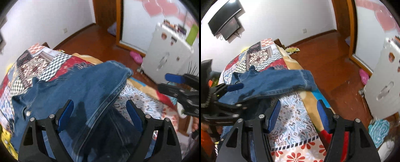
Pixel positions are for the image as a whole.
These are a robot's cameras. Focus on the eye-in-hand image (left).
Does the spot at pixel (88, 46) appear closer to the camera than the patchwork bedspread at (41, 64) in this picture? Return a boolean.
False
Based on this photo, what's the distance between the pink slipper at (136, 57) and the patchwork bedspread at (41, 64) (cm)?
approx 102 centimetres
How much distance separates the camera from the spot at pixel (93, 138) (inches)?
Roughly 5 inches.
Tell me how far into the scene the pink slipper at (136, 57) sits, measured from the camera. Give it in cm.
The pink slipper at (136, 57) sits about 91 centimetres away.
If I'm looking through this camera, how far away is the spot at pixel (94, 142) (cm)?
It's 11 centimetres away.
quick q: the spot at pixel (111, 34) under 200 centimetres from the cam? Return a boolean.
True
